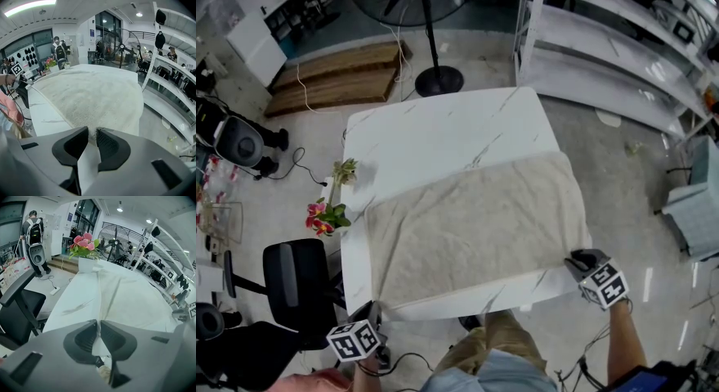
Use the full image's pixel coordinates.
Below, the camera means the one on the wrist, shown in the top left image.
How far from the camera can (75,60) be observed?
2.348 metres

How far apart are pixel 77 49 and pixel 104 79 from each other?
3014mm

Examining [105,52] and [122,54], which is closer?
[122,54]

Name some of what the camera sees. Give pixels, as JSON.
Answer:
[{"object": "towel", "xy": [88, 91]}]

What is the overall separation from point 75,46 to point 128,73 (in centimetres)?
292.1

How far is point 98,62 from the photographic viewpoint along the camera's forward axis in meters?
3.547

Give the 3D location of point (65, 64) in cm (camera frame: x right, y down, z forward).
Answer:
(-31.9, -34.2, 48.6)

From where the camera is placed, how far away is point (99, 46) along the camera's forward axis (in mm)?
2898

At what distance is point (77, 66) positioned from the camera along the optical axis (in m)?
0.606

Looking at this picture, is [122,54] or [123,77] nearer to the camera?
[123,77]

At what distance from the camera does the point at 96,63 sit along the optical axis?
129.12 inches

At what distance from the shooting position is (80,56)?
7.815ft

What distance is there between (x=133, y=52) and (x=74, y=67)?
1198 mm

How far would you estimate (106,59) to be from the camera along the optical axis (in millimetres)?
4117

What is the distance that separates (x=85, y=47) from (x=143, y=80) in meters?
2.900

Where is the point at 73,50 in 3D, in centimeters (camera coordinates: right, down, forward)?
(-104.5, -216.5, 204.7)

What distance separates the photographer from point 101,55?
11.503 ft
